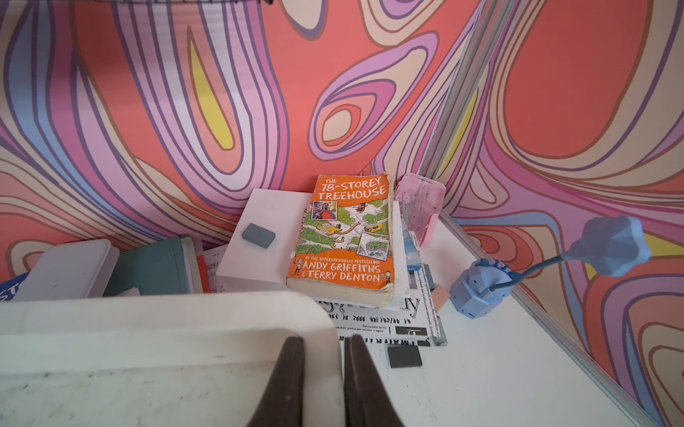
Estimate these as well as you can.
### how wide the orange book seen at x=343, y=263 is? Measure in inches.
The orange book seen at x=343, y=263: about 5.1 in.

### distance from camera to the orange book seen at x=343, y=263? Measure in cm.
Depth: 30.4 cm.

